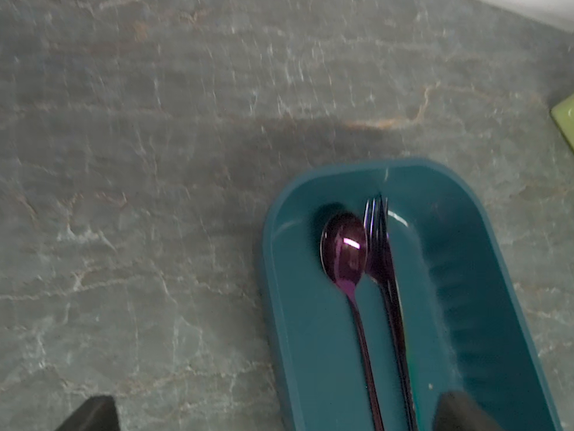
<question>If this photo were mirrored left to right, would the part of the teal tub at 469,340 end up on the left half?</question>
<answer>yes</answer>
<question>Which side of centre, right or left, is the only one the part of the teal tub at 469,340 is absent from?</question>
<answer>left</answer>
